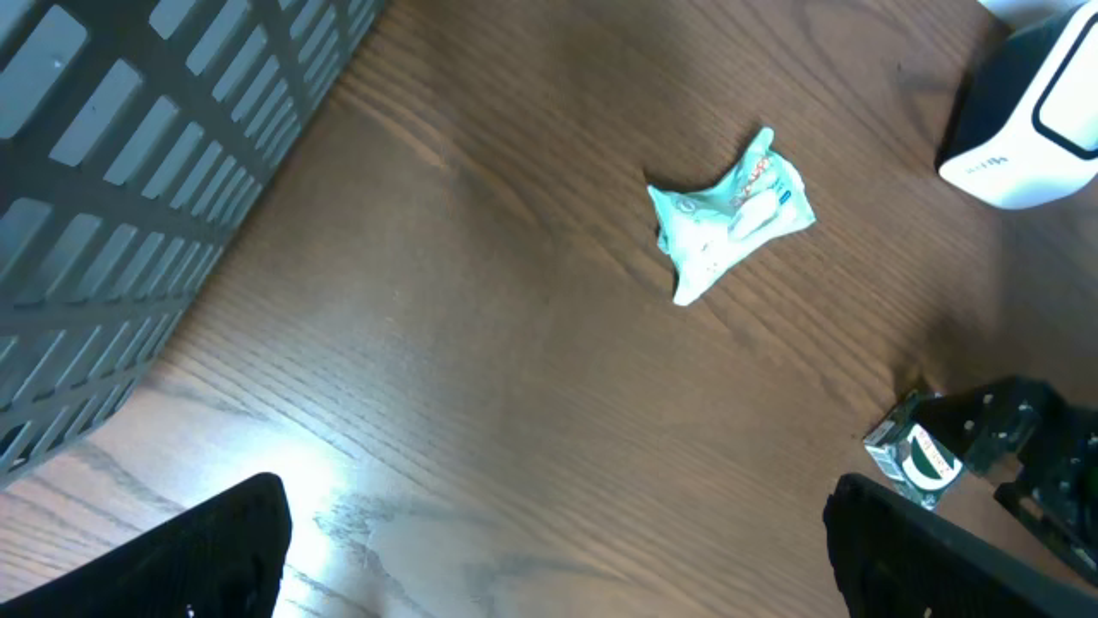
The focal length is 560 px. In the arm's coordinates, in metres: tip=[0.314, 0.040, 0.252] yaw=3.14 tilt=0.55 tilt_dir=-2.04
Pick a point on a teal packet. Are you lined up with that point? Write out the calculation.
Teal packet: pixel (717, 222)
Where the gripper would land: (438, 376)
Gap right in the image ≈ 0.173 m
Gap up in the image ≈ 0.100 m
Image right, in the arm's axes = (cos(yaw), sin(yaw)) = (cos(3.14), sin(3.14)) = (-1.000, 0.002)
Image up, in the arm's axes = (-sin(yaw), cos(yaw)) = (-0.002, -1.000)
Move = gap right × image right + gap up × image up = 0.173 × (-1.000, 0.002) + 0.100 × (-0.002, -1.000) = (-0.173, -0.100) m
New position = tip + move = (0.314, 0.040) + (-0.173, -0.100) = (0.141, -0.060) m
Length of the move = √((-0.173)² + (-0.100)²) = 0.200 m
Lined up (within 0.02 m)? 0.200 ≥ 0.02, so no
